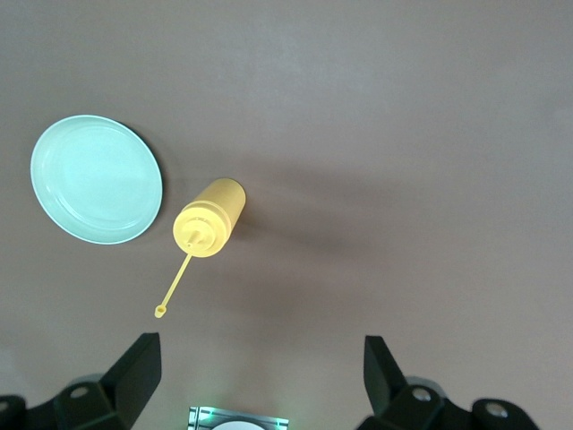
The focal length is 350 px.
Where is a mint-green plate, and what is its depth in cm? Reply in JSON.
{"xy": [96, 176], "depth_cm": 54.1}
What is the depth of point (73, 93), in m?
0.509
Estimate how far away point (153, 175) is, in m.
0.534
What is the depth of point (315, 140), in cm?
52.3
